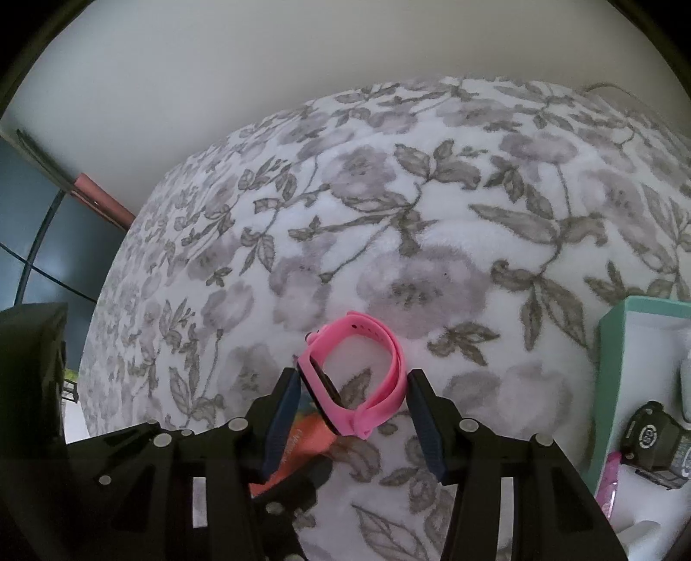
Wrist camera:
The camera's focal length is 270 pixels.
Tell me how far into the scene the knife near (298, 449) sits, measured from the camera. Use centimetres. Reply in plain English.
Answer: The knife near (298, 449) is at a depth of 11.4cm.
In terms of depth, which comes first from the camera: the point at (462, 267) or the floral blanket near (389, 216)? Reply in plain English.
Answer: Between the point at (462, 267) and the floral blanket near (389, 216), the one closer to the camera is the point at (462, 267).
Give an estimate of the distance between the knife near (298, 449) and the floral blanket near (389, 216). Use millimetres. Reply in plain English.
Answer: The Euclidean distance from the knife near (298, 449) to the floral blanket near (389, 216) measures 151mm.
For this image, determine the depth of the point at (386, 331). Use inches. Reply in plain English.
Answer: In camera coordinates, the point at (386, 331) has a depth of 5.2in.
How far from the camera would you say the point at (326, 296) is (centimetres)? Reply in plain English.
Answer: Looking through the camera, the point at (326, 296) is about 16.9cm away.
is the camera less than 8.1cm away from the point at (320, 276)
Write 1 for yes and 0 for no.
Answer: 0
